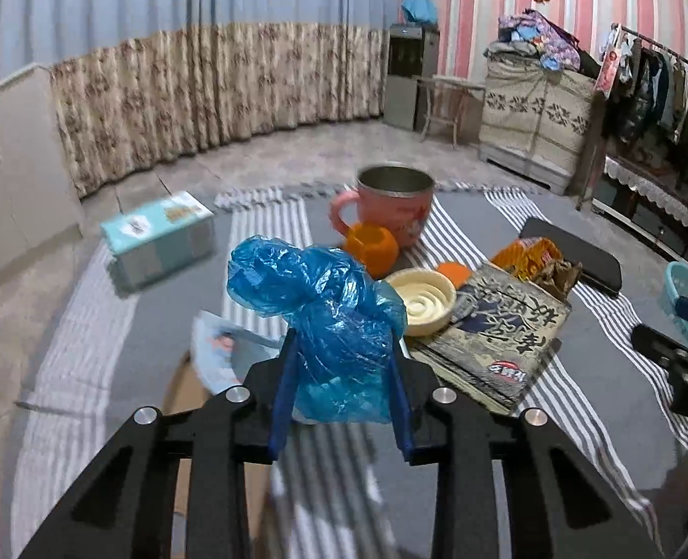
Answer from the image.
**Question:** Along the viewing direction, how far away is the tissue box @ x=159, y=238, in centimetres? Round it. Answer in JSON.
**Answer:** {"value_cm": 25}

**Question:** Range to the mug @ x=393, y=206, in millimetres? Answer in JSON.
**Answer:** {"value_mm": 267}

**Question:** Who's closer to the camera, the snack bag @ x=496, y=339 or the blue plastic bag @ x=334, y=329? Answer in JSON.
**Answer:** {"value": "blue plastic bag"}

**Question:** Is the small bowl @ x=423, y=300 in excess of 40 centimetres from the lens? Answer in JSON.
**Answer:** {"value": false}

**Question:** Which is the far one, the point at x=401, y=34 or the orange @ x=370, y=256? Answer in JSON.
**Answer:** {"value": "point at x=401, y=34"}

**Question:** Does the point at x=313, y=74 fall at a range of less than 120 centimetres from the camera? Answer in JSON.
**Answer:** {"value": false}

